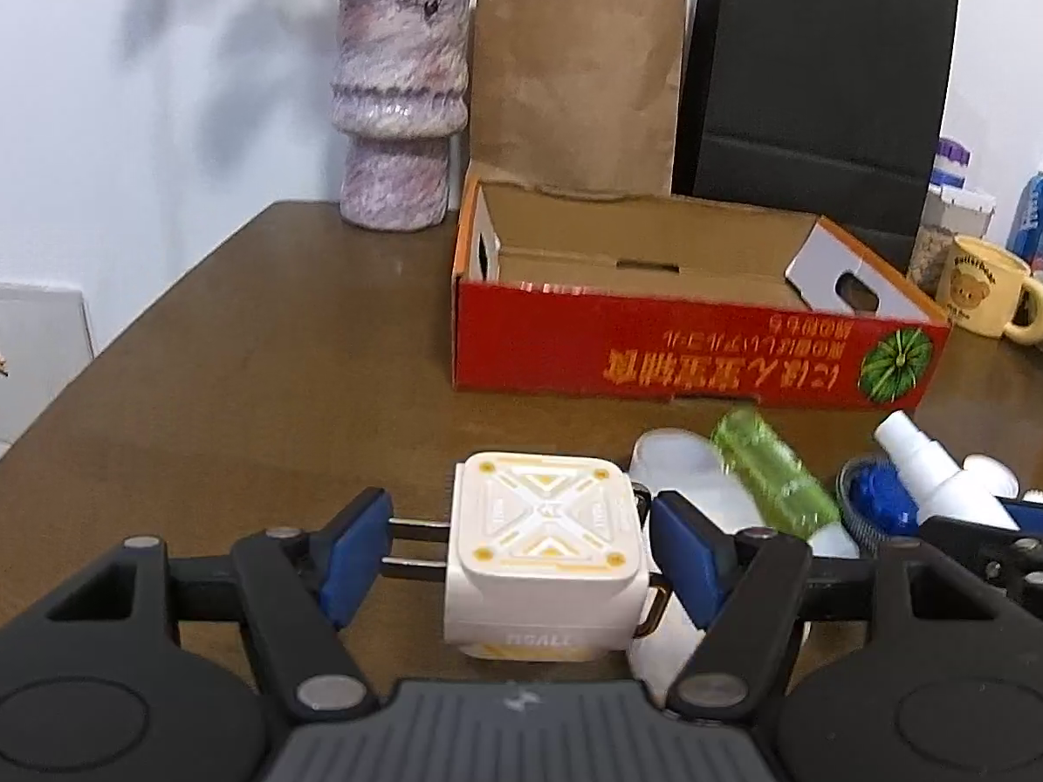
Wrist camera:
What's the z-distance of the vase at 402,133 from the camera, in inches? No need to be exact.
22 inches.

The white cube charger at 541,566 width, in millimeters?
40 millimeters.

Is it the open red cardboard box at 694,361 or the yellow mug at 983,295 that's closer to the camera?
The open red cardboard box.

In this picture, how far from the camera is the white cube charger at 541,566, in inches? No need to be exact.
5 inches.

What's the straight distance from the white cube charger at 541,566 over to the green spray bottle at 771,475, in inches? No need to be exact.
8 inches.

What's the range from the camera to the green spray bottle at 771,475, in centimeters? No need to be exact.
29 centimeters.

